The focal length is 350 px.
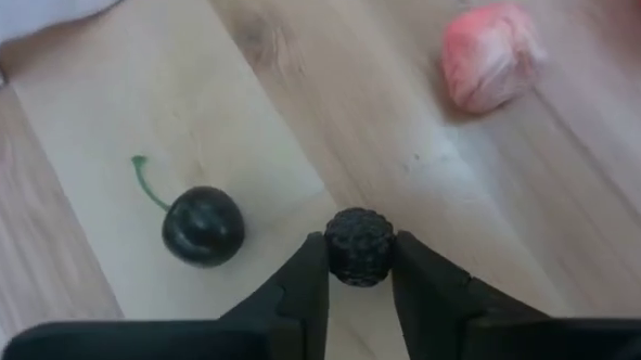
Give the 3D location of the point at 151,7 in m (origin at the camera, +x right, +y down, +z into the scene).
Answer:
(-0.067, -0.068, 0.139)

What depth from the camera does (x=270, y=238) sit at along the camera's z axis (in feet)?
0.400

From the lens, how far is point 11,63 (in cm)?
14.5

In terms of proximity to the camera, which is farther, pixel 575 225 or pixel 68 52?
pixel 68 52

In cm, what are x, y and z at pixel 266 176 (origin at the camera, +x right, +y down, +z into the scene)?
(-1.9, -0.1, 12.5)

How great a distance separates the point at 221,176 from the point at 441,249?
0.263 ft

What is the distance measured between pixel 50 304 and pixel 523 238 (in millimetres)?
170

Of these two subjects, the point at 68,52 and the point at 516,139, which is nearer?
the point at 516,139

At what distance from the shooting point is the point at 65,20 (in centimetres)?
14.0

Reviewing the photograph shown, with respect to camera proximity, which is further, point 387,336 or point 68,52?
point 68,52

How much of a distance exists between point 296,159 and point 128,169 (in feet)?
0.213

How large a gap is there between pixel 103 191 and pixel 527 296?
0.502 feet

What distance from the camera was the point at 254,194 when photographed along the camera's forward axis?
0.125m

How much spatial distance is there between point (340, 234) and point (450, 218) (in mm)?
39

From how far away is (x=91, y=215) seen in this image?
13.3cm

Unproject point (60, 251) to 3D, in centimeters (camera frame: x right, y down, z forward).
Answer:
(-9.9, 2.7, 13.3)

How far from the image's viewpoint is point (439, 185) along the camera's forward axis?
0.115 metres

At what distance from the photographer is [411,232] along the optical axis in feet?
0.378

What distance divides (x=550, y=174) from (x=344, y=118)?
69 millimetres

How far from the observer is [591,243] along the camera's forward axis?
0.350 feet

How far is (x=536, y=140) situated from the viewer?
4.44 inches
